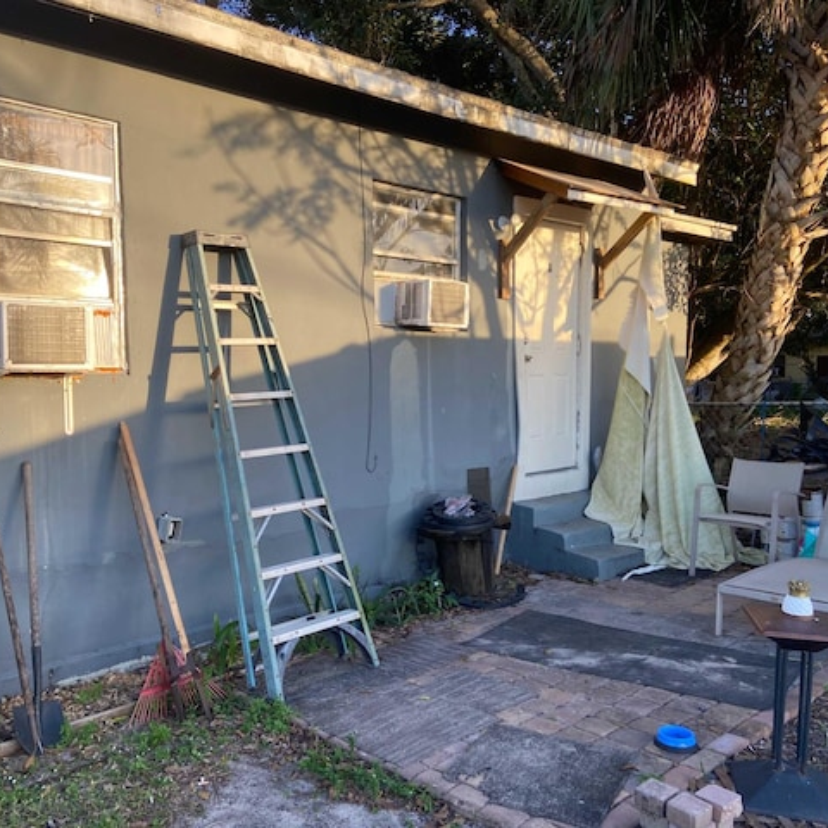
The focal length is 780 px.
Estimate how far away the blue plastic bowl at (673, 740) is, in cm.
322.3
